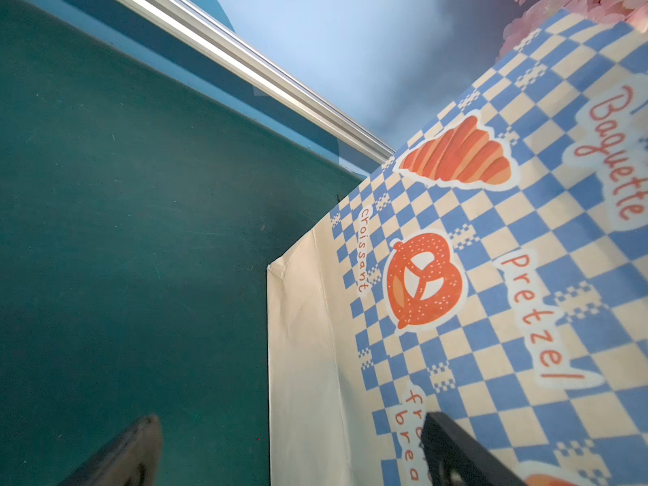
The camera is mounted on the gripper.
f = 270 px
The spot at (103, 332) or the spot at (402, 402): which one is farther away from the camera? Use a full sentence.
Seen from the camera, of the spot at (103, 332) and the spot at (402, 402) the further one is the spot at (103, 332).

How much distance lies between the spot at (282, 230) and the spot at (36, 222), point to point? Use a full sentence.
The Euclidean distance from the spot at (282, 230) to the spot at (36, 222) measures 229 mm.

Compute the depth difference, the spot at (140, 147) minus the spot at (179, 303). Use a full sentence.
How much farther the spot at (140, 147) is than the spot at (179, 303) from the camera: 46 mm.

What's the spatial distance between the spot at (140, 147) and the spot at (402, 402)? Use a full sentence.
From the spot at (140, 147) to the spot at (402, 402) it is 307 mm.

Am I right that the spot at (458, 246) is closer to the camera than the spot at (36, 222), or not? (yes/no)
yes

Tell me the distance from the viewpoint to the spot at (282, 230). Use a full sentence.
Seen from the camera, the spot at (282, 230) lies at a depth of 346 mm.

